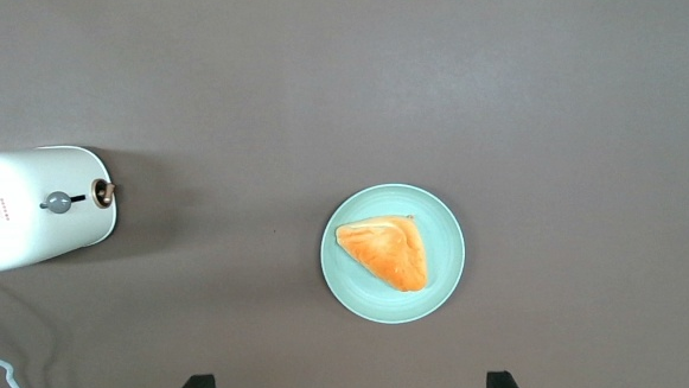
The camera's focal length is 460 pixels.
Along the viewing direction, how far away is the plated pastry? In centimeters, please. 61.7
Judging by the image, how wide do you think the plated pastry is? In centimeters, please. 10.5
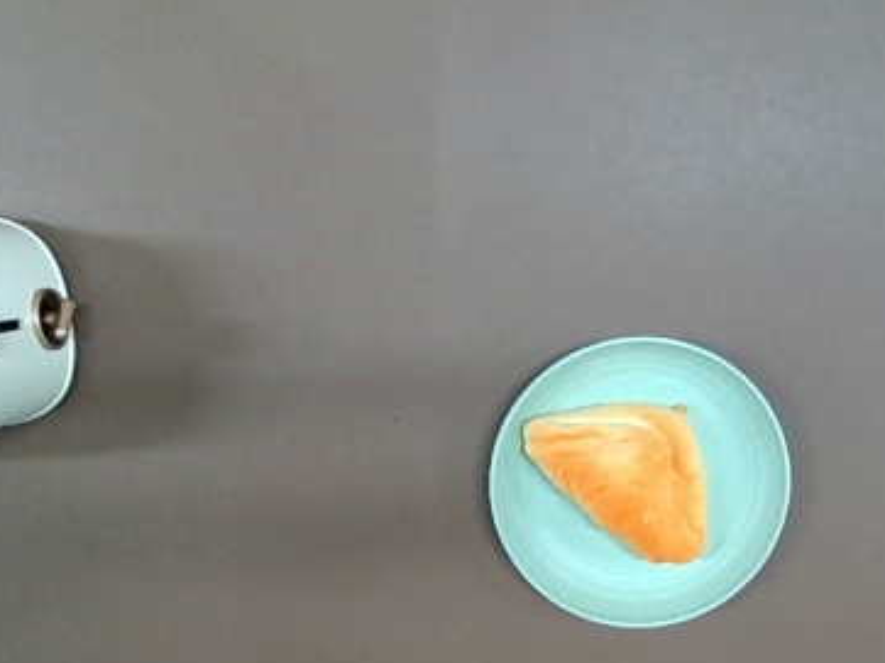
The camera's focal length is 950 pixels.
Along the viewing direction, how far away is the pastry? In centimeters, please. 60.9
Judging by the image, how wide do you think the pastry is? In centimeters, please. 10.2
